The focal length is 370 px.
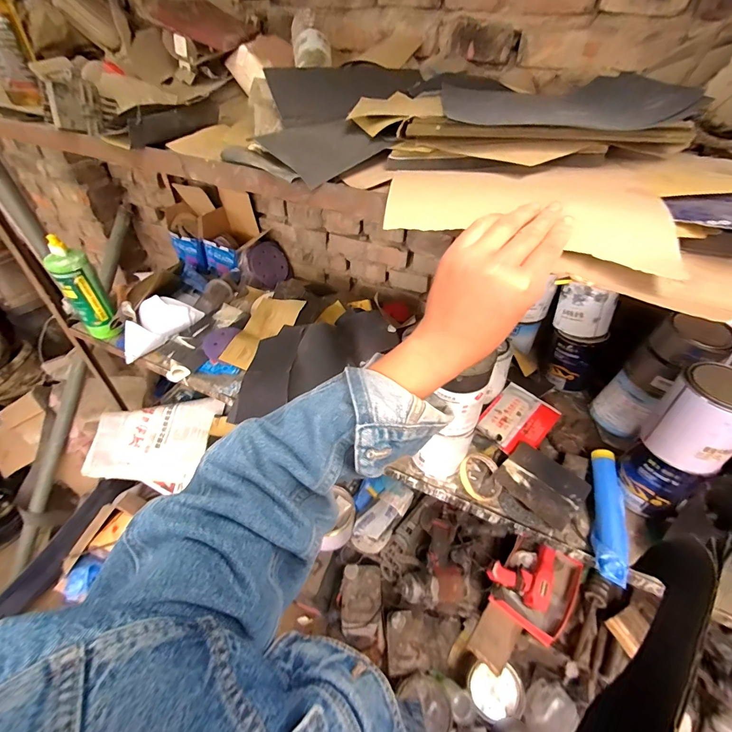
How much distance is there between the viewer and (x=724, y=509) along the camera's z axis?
2.054 ft

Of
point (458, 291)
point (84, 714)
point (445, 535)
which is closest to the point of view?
point (84, 714)

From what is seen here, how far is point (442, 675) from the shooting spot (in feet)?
4.006

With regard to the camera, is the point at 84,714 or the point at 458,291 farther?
the point at 458,291

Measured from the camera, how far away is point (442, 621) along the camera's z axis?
129.9 cm

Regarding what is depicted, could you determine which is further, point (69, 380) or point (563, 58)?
point (69, 380)

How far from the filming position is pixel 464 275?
0.905 feet

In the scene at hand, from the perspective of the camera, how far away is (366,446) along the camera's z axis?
0.987ft

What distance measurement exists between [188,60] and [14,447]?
1447mm

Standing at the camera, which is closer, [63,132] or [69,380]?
[63,132]

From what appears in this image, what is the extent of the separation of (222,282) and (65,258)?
35.2cm

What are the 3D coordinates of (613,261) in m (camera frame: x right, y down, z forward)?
(0.194, -0.082, 0.286)

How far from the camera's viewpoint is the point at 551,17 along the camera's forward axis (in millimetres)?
593

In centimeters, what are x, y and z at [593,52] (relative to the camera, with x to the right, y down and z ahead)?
(37.2, -51.4, 59.9)

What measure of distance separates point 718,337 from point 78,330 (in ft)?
4.680

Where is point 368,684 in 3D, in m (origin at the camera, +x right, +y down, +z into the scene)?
(0.002, 0.237, 0.273)

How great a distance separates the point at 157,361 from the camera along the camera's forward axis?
2.960ft

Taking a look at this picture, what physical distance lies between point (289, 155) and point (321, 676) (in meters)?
0.484

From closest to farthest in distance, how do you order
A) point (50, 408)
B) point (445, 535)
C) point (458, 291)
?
1. point (458, 291)
2. point (445, 535)
3. point (50, 408)

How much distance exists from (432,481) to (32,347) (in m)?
2.167

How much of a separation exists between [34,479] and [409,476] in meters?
1.438

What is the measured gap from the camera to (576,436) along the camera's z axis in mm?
749

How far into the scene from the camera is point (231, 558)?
0.267 meters
